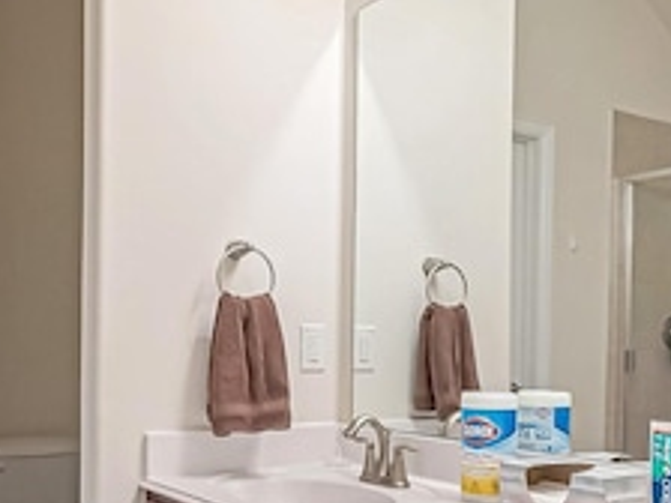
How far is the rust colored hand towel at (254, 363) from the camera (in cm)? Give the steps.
Edge pixels: (248, 295), (248, 432)
Real size ≈ 31.2 cm
Size in pixels = 432 - 295 = 137 px
Focal length ≈ 850 px
Depth = focal length * real size / size in pixels = 850 * 31.2 / 137 = 193.6 cm
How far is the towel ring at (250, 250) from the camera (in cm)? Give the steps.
Edge pixels: (215, 272), (277, 272)
Real size ≈ 14.4 cm
Size in pixels = 277 - 215 = 62 px
Depth = focal length * real size / size in pixels = 850 * 14.4 / 62 = 197.4 cm
